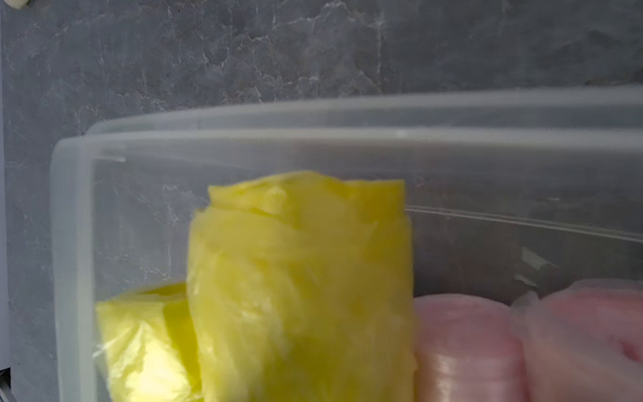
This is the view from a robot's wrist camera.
Q: Between the pale pink plastic rolls located at (642, 396) and the spot at pixel (613, 83), what's closest to the camera? Return JSON.
A: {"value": "pale pink plastic rolls located at (642, 396)"}
Q: Say the depth of the spot at pixel (201, 14). (in metres) Return JSON.
A: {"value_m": 0.23}
Q: Tell me the distance between the camera and the spot at pixel (642, 401). (in metres) Return JSON.
A: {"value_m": 0.07}
Q: I need to know which is nearer the camera, the spot at pixel (6, 58) or the spot at pixel (254, 29). Return JSON.
A: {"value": "spot at pixel (254, 29)"}
Q: camera to the spot at pixel (503, 291) distance pls
(in metres) Return JSON.
A: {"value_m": 0.13}
Q: please estimate depth for the spot at pixel (2, 352)
(in metres) Return JSON.
A: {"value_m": 0.57}
